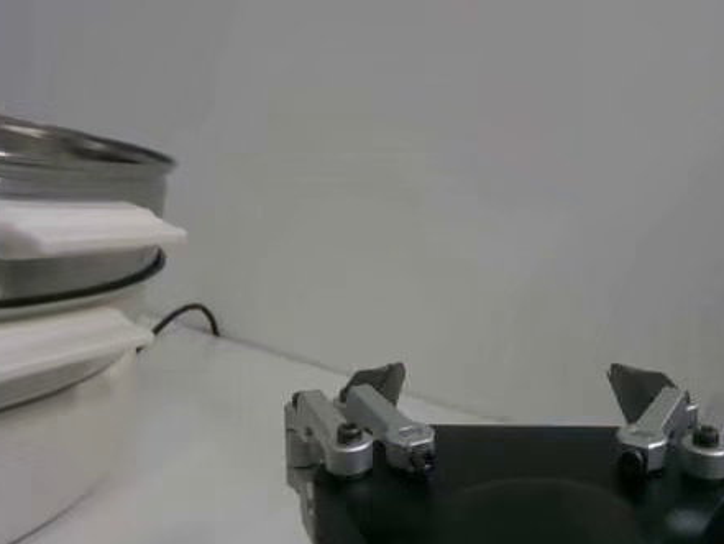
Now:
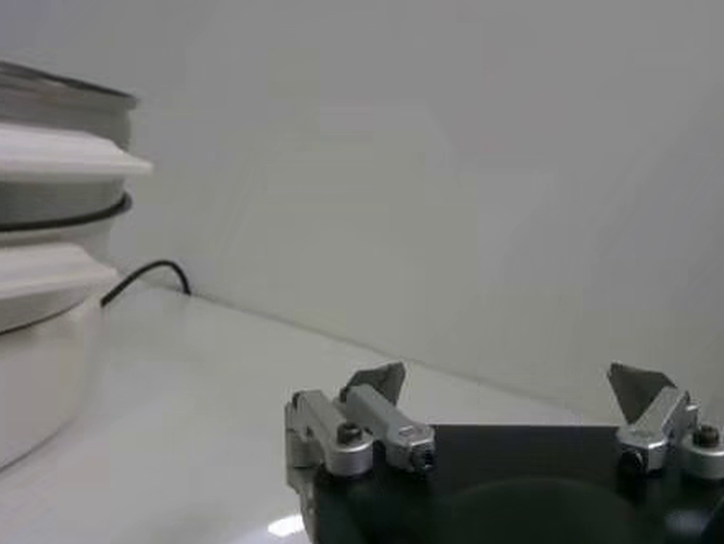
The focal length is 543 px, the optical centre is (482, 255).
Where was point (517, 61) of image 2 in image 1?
[536, 104]
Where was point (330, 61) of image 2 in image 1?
[353, 108]
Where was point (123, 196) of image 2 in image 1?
[159, 254]
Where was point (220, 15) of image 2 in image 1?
[248, 66]
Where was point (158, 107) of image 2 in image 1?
[190, 155]
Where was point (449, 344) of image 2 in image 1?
[473, 383]
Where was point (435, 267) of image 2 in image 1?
[459, 307]
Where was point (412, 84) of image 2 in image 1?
[433, 128]
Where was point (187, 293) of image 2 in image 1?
[216, 334]
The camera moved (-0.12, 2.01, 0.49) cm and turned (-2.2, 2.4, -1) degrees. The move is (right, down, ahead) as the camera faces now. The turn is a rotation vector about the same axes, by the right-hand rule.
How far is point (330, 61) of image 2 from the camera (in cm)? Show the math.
Same point in image 1: (353, 108)
Lens distortion: small
Corrected for the turn = (353, 108) rotated by (2.2, -2.4, 1) degrees = (330, 81)
Disparity in y = 81 - 61 = 20 px
Pixels from centre = 81 - 255 = -174 px
Depth = (focal length × move down - pixels from centre × move ahead) / disparity = (543 × 2.01 - (-174) × 0.49) / 20 = (1091.43 - (-85.26)) / 20 = 1176.69 / 20 = 58.8 cm
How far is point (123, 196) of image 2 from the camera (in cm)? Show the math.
Same point in image 1: (159, 254)
Lens distortion: small
Corrected for the turn = (159, 254) rotated by (2.2, -2.4, 1) degrees = (127, 227)
Disparity in y = 227 - 196 = 31 px
Pixels from centre = 227 - 255 = -28 px
Depth = (focal length × move down - pixels from centre × move ahead) / disparity = (543 × 2.01 - (-28) × 0.49) / 31 = (1091.43 - (-13.72)) / 31 = 1105.15 / 31 = 35.7 cm
